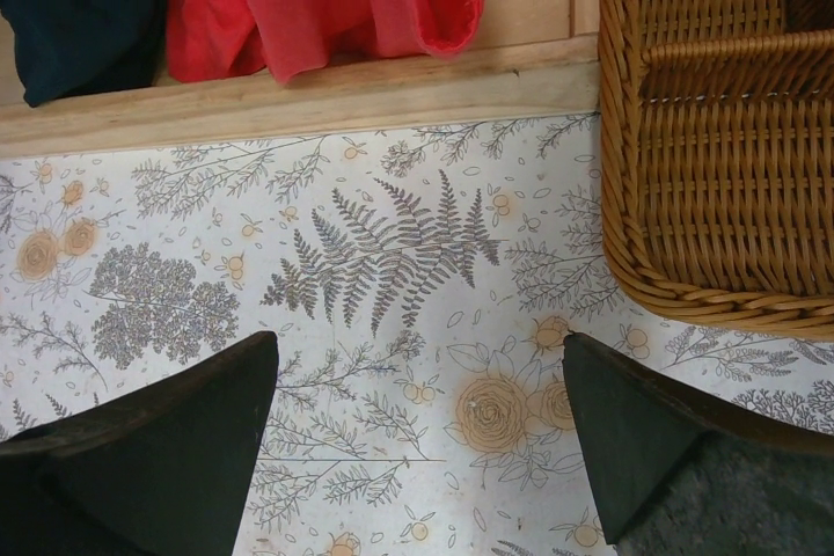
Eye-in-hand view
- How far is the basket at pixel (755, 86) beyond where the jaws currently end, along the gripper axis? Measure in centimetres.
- 15.7 centimetres in the pointing direction.
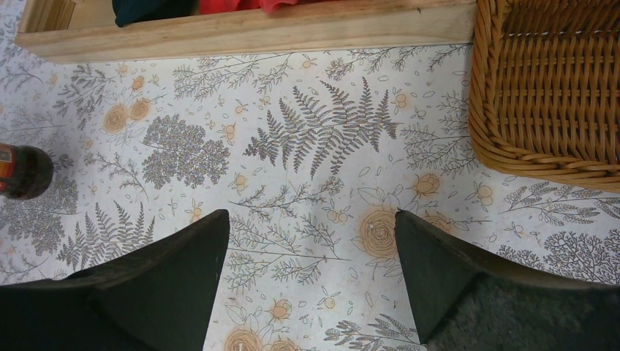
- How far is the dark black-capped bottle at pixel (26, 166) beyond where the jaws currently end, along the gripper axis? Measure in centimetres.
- 15.2 centimetres in the pointing direction.
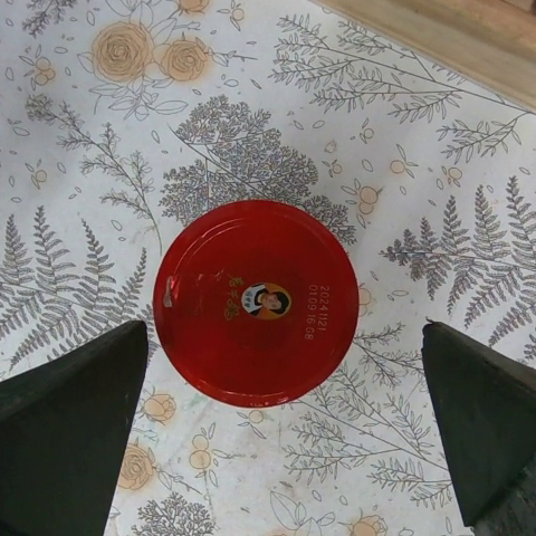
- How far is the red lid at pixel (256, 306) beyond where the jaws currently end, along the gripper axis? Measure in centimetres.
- 0.6 centimetres in the pointing direction.
